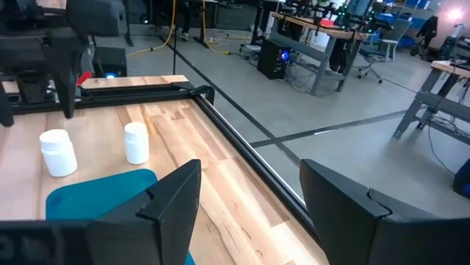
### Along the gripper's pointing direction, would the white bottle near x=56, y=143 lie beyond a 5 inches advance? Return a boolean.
True

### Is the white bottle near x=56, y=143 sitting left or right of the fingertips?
Left

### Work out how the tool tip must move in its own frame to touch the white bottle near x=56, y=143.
Left by 11.0 inches, down by 3.5 inches, forward by 9.1 inches

